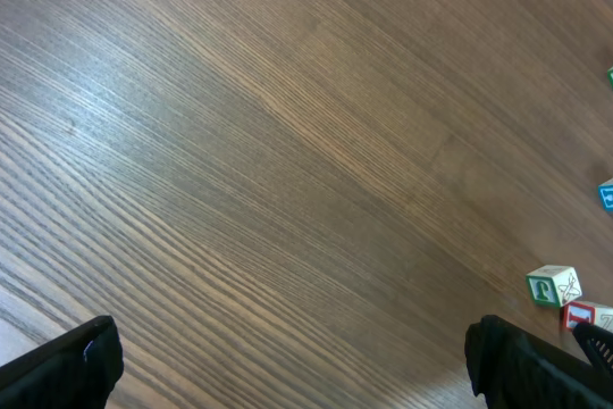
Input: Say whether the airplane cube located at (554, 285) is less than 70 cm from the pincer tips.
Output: yes
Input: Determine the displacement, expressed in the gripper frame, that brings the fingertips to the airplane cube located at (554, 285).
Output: right by 24.0 cm, down by 14.7 cm, forward by 20.5 cm
